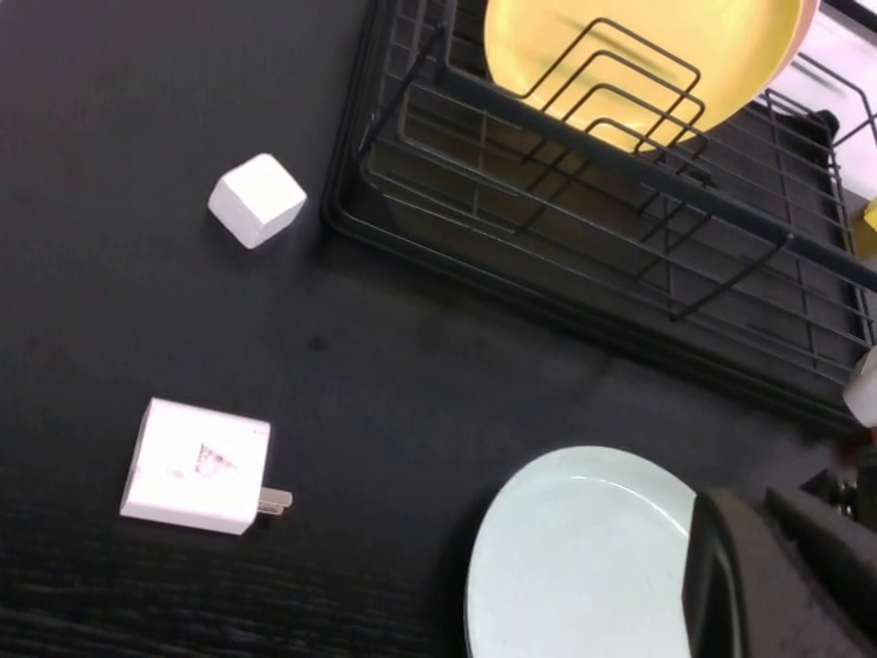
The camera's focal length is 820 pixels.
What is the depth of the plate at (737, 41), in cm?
52.7
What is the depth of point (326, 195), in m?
0.50
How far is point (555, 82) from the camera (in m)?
0.56
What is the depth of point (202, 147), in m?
0.48
